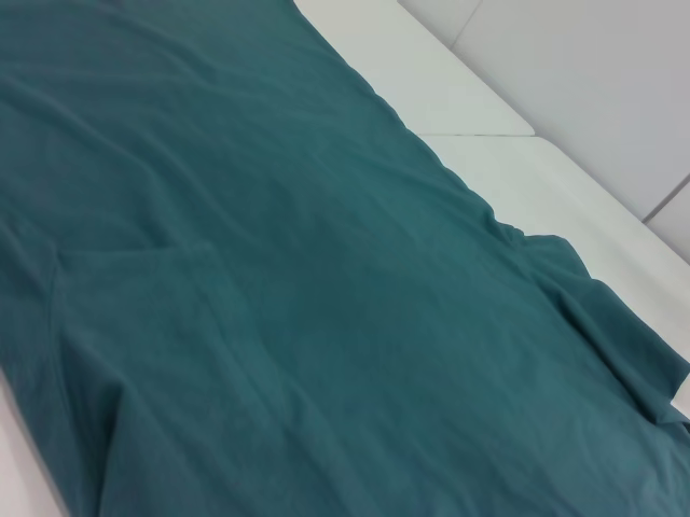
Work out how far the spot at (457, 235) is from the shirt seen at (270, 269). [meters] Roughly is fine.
~0.21 m
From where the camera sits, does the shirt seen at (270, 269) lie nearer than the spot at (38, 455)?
no
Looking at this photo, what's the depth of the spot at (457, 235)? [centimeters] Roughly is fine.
~55 cm
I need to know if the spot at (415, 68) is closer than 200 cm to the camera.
yes
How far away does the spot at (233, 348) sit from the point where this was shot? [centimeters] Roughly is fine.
~34 cm
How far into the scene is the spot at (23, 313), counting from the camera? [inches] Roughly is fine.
~11 in
